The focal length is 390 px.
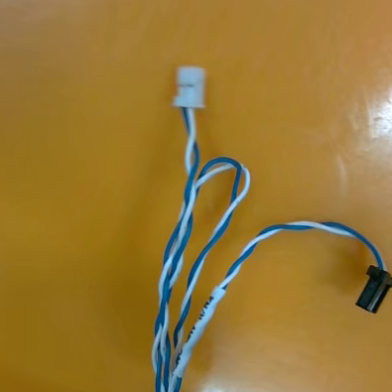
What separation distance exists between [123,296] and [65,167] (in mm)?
39

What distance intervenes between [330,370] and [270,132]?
7.2 centimetres

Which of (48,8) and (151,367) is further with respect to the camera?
(151,367)

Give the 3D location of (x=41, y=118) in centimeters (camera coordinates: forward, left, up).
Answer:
(9.6, 3.8, 1.9)

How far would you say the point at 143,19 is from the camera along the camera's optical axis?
91mm

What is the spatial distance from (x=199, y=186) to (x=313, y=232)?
32 millimetres

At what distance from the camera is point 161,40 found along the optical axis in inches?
3.64

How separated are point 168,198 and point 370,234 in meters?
0.05

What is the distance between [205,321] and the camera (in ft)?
0.35

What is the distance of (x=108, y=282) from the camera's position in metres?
0.11

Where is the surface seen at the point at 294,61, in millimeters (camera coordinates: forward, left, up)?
(93, -22, 30)

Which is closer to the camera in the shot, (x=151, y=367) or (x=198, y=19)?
(x=198, y=19)

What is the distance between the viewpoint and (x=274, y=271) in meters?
0.10

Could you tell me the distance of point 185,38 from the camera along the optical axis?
0.09m

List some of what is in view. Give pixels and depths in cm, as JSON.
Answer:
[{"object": "white tag", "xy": [202, 313], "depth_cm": 10.7}]

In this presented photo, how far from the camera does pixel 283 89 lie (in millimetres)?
95

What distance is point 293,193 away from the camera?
10.0 centimetres
